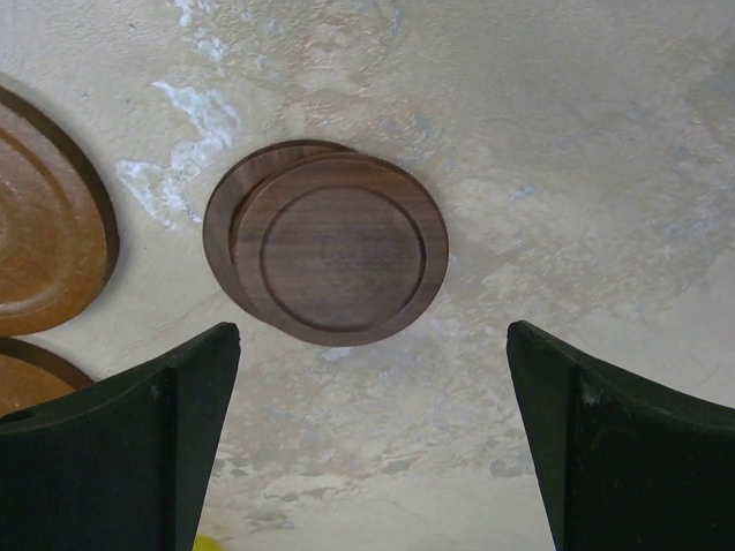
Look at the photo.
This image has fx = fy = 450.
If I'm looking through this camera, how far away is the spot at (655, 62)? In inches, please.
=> 6.9 in or so.
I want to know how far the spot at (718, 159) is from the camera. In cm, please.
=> Its depth is about 19.5 cm.
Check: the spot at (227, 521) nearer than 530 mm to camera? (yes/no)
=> Yes.
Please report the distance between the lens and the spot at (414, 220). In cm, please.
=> That's 18.5 cm.
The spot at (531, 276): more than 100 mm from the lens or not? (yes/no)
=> Yes.
